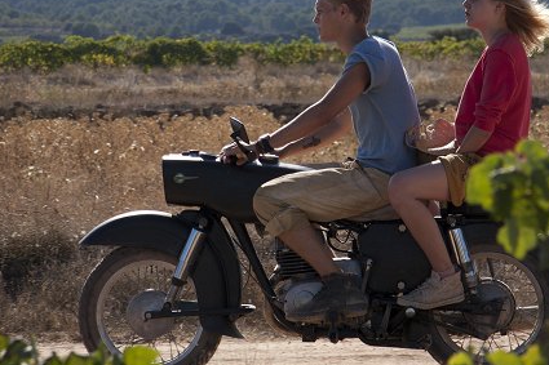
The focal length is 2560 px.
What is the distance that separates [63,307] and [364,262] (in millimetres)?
4731

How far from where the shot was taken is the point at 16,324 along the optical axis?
15973 mm

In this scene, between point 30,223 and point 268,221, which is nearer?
point 268,221

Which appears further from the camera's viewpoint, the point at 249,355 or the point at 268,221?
the point at 249,355

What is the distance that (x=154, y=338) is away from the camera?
12651mm

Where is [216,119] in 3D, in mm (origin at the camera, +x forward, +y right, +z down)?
(29889, -678, -739)

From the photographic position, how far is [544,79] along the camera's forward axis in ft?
213

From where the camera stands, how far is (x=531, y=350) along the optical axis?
5.90m

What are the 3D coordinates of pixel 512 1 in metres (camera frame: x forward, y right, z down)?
(12.17, 1.13, -0.86)

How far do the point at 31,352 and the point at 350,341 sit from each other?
930cm

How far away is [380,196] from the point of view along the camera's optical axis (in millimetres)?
12038

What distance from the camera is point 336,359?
1428cm

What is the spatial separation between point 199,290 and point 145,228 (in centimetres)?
40

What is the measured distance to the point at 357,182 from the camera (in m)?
12.0

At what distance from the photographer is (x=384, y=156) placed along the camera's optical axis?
12.1m

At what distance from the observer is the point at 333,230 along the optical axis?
1240cm

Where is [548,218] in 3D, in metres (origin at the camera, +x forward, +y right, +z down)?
(5.90, 0.63, 0.08)

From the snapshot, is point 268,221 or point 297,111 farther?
point 297,111

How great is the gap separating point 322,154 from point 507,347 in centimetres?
1204

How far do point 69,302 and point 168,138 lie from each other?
972 centimetres

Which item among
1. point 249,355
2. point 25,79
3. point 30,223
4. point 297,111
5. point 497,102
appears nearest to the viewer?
point 497,102

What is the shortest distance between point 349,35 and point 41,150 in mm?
12889

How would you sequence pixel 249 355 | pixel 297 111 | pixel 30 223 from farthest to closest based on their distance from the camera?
pixel 297 111, pixel 30 223, pixel 249 355
